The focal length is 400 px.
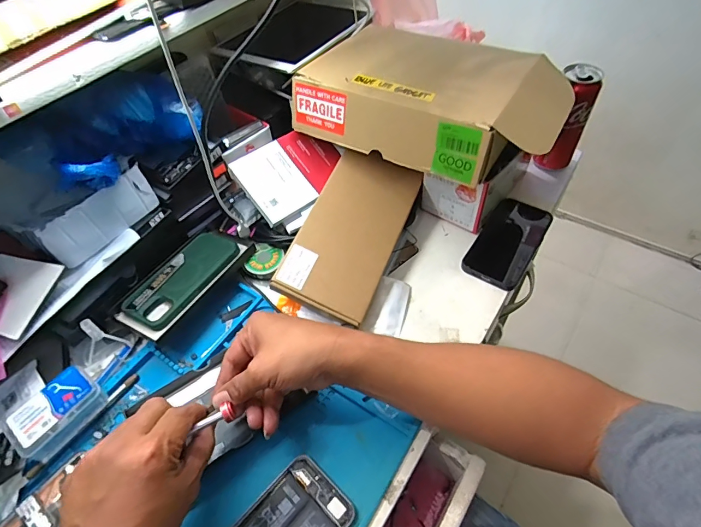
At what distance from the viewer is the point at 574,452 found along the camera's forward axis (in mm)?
327

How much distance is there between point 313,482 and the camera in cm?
38.4

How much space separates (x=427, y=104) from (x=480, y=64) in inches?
4.38

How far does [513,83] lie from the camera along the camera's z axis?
18.58 inches

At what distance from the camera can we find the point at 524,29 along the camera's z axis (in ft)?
4.517

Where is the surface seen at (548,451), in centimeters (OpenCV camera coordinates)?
(16.3, 15.5, 33.4)

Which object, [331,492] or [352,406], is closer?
[331,492]

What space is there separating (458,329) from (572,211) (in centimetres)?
137.9

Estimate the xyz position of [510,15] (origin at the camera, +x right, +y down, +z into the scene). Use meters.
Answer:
(0.549, -0.851, 1.390)

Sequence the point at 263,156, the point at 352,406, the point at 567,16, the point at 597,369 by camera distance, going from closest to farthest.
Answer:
the point at 352,406, the point at 263,156, the point at 567,16, the point at 597,369

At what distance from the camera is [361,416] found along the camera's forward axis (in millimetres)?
423

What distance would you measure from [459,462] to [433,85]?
433 mm

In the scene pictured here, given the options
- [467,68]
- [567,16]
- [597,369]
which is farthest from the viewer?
[597,369]

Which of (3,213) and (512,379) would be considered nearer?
(512,379)

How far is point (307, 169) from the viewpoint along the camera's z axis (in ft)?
1.858

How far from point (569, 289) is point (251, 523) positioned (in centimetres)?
132.7

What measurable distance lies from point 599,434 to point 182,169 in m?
0.536

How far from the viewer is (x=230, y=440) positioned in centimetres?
41.1

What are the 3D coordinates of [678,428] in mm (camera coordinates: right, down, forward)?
(227, 114, 280)

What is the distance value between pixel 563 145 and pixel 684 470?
494mm

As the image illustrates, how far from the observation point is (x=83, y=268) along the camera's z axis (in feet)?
1.557

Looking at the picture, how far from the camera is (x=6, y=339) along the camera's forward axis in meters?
0.412
